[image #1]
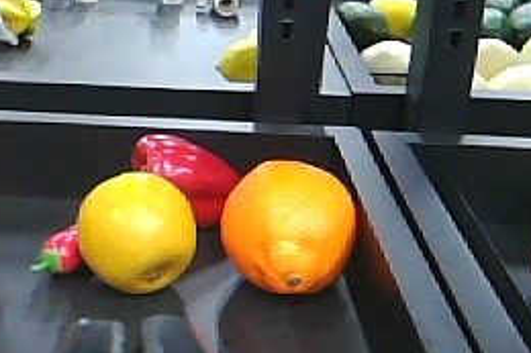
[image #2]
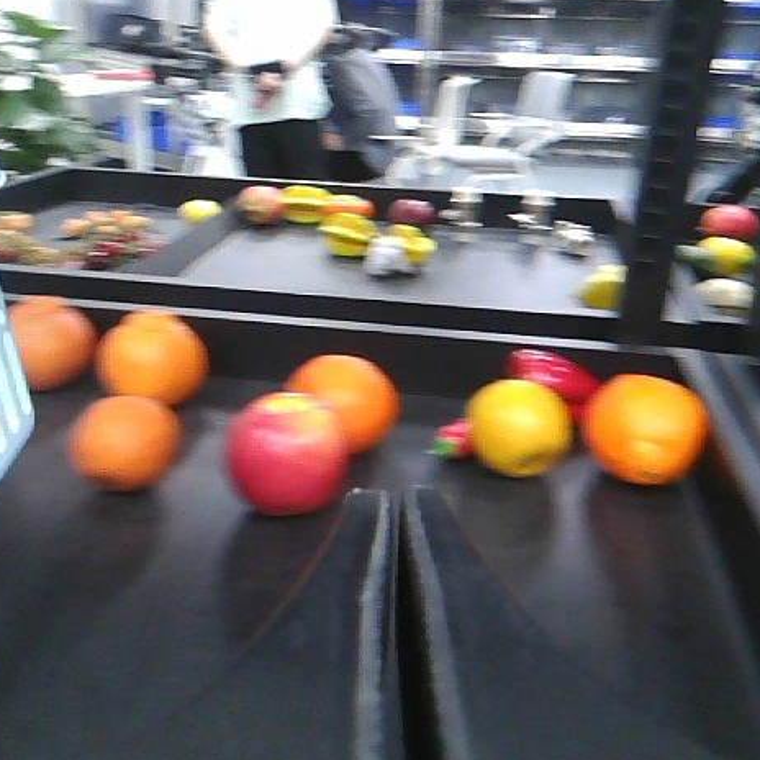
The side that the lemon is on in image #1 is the left.
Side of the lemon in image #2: right.
